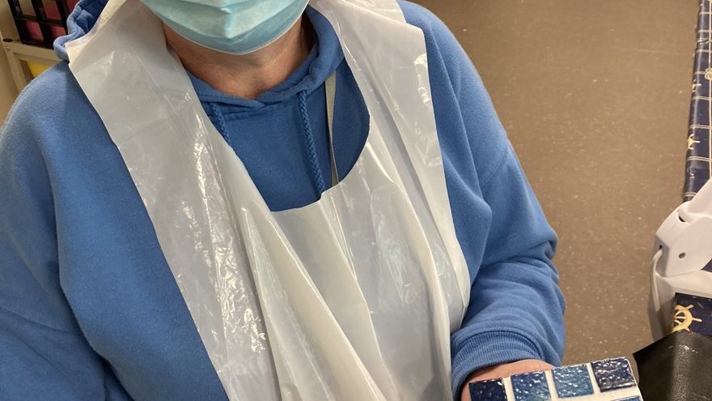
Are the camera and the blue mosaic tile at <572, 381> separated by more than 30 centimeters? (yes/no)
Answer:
yes
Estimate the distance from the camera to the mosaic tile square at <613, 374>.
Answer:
I'd say 53.4 centimeters.
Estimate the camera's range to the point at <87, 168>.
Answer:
I'd say 58.2 centimeters.
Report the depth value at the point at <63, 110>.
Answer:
Approximately 58.4 centimeters.
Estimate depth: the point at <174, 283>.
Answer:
That's 59.7 centimeters.
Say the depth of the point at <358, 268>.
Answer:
Around 62.6 centimeters.
